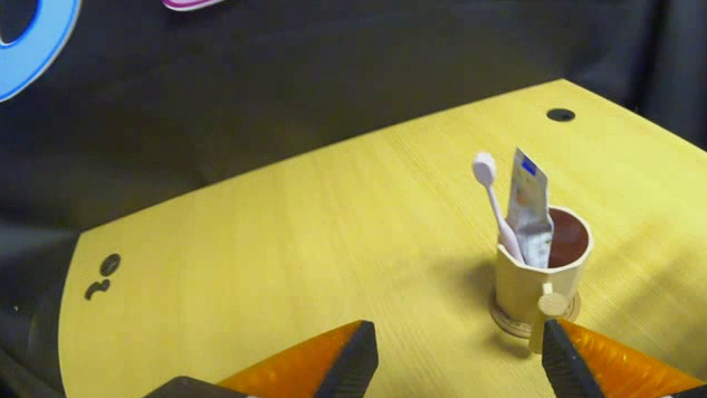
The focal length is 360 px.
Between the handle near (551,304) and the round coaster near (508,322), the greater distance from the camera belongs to the round coaster.
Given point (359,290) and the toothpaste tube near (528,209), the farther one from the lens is point (359,290).
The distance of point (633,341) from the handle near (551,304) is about 133 millimetres.
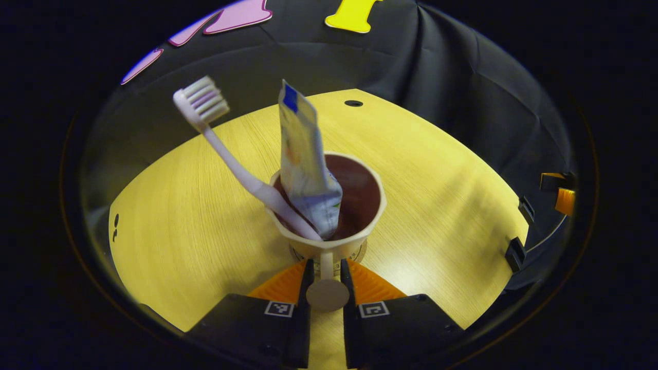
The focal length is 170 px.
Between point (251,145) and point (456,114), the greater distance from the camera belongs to point (456,114).
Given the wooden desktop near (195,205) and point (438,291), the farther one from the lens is the wooden desktop near (195,205).
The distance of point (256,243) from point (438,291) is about 243 millimetres.
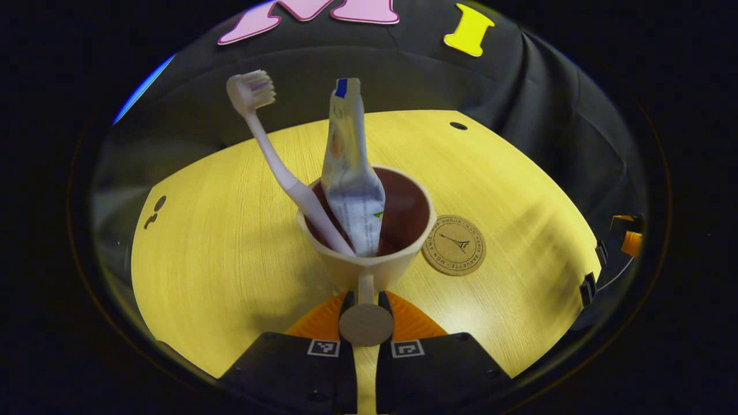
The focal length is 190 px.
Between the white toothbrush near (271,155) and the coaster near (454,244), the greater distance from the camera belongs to the coaster.
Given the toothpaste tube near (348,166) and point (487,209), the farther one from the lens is point (487,209).
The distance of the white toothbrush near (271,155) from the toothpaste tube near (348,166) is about 45 millimetres.
